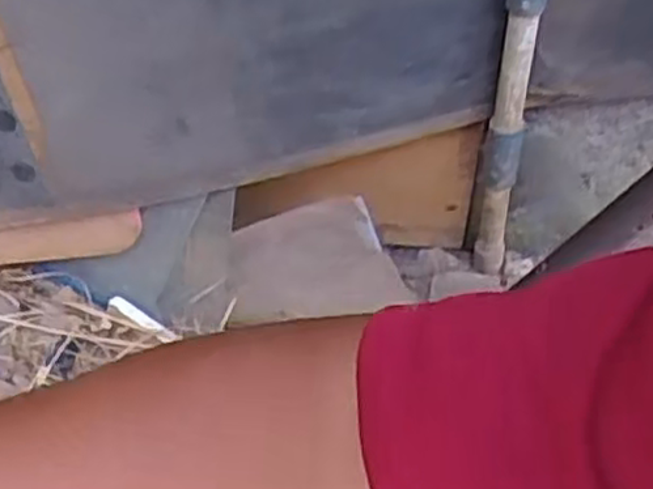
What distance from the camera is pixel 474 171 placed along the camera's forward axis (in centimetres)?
108.5

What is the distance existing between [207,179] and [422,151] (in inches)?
9.90

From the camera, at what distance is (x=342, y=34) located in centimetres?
92.1

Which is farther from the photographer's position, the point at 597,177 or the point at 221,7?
the point at 597,177

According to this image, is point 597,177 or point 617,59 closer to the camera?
point 617,59

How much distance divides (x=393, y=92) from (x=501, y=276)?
29.8 cm

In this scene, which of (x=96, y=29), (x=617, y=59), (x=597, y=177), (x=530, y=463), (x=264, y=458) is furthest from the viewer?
(x=597, y=177)

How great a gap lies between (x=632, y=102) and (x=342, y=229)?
1.107 feet

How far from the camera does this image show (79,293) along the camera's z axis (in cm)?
105.1

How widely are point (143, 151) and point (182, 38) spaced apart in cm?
12.9

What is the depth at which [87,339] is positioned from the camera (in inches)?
39.64

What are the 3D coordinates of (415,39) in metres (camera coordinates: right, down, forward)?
(0.087, -0.207, 0.938)

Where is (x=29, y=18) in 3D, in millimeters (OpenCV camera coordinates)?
(-287, -220, 843)

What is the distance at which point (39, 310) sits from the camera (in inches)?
40.26

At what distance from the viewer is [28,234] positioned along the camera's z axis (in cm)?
100.7

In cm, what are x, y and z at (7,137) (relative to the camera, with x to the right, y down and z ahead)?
(-33.8, -11.4, 91.7)

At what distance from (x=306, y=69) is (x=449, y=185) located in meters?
0.258

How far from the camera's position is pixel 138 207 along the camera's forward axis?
38.66 inches

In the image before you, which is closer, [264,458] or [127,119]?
[264,458]

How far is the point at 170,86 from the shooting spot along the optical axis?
890 millimetres

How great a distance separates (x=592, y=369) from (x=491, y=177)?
0.781 m

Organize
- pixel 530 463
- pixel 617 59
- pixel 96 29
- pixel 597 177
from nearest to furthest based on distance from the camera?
pixel 530 463 → pixel 96 29 → pixel 617 59 → pixel 597 177

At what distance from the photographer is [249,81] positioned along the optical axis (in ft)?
3.013
